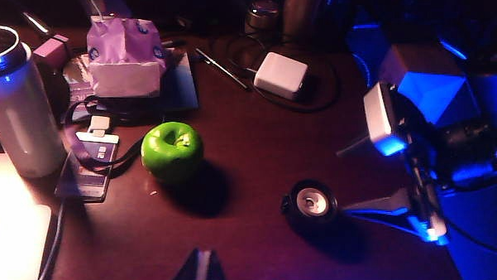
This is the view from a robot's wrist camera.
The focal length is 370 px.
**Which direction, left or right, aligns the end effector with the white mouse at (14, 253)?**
left

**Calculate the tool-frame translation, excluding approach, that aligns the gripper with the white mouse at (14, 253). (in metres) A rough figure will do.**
left by 0.24 metres and down by 0.27 metres

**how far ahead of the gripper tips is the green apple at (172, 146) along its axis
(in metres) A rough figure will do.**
0.33 metres

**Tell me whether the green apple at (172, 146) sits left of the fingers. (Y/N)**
Y

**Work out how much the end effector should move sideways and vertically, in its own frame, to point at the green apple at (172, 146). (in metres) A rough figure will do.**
left by 0.08 metres and down by 0.20 metres

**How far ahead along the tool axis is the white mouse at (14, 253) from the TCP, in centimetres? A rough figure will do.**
22 centimetres

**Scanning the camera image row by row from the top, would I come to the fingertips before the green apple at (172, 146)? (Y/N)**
N

